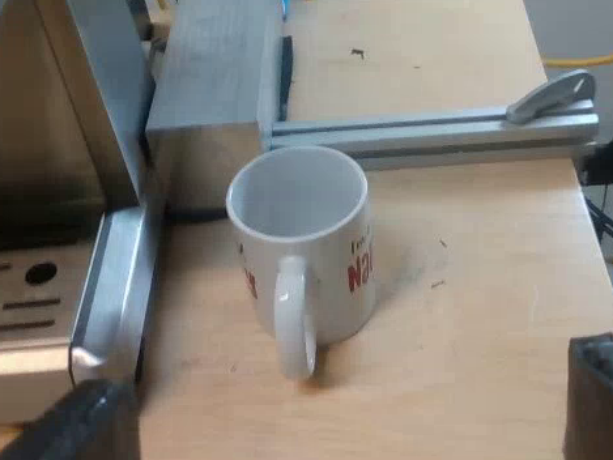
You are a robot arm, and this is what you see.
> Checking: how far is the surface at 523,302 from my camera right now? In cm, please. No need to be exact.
48 cm
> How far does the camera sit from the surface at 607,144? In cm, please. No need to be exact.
151 cm
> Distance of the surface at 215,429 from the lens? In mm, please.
445 mm
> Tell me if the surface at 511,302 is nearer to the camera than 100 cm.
Yes
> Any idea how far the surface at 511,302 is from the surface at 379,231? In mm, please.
104 mm
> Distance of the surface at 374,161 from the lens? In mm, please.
578 mm
